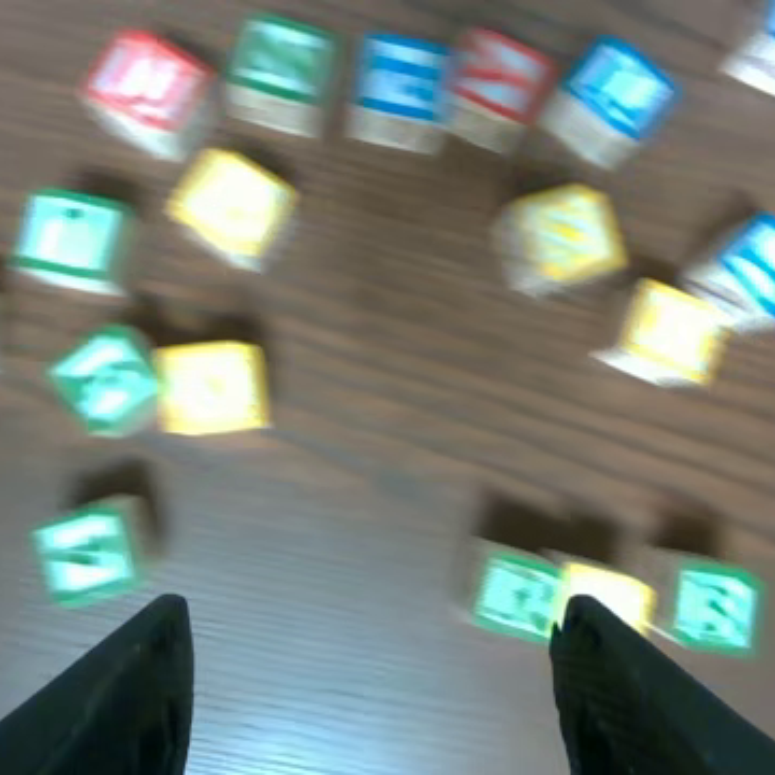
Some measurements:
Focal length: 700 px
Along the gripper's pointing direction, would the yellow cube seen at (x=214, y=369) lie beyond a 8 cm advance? yes
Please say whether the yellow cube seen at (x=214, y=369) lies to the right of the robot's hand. no
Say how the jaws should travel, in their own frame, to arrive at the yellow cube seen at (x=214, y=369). left by 5.4 cm, then down by 3.1 cm, then forward by 15.5 cm
